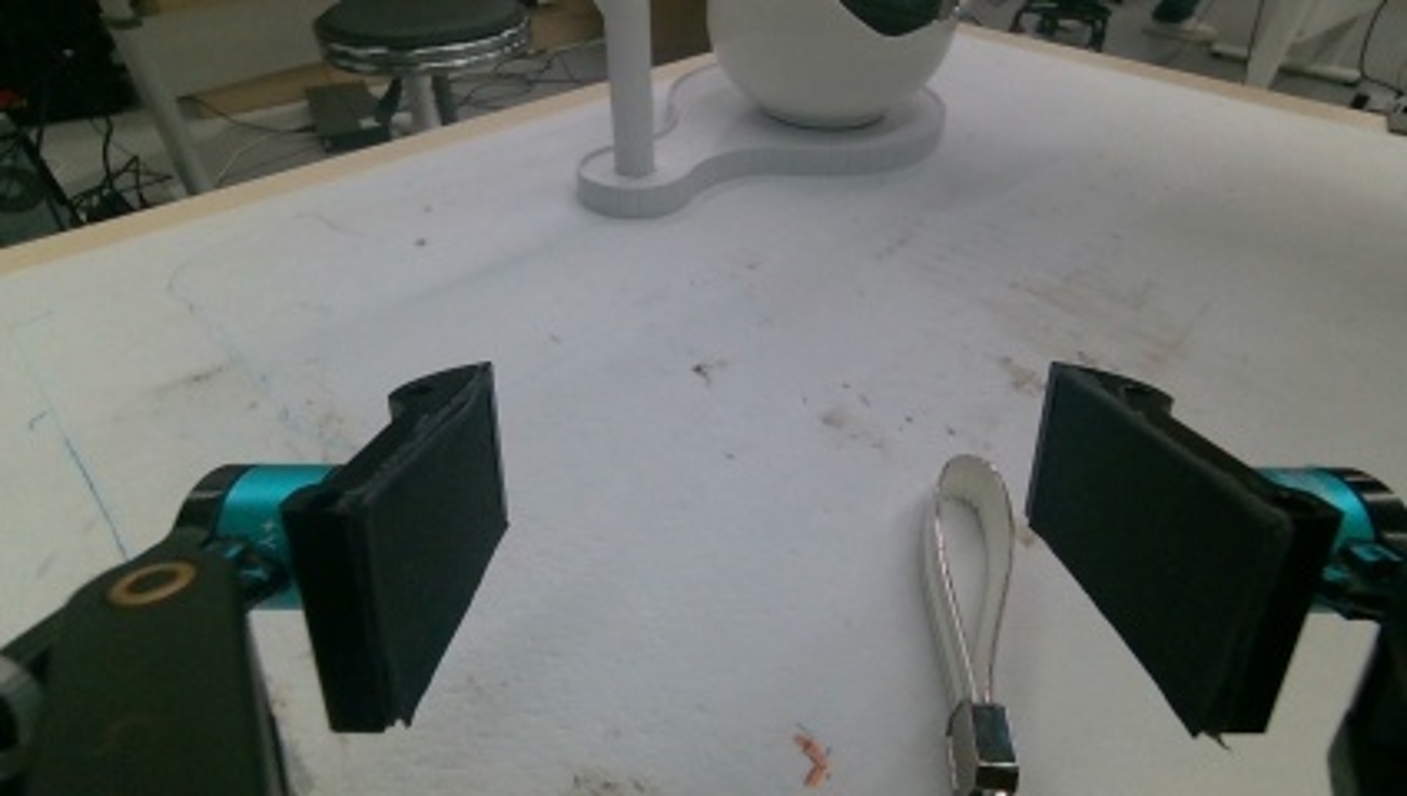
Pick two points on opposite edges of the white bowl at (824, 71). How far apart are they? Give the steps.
Physical size ≈ 11.3 cm
Edges: (721, 64), (937, 64)
Size in the image = 937 − 721 = 216 px
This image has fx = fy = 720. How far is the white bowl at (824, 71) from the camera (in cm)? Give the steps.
Depth = focal length × physical size / size in the image = 720 × 11.3 / 216 = 37.7 cm
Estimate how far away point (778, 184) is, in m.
0.381
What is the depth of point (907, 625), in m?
0.187
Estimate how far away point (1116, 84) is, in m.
0.525
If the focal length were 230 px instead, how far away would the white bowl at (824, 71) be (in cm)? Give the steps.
Depth = focal length × physical size / size in the image = 230 × 11.3 / 216 = 12.0 cm
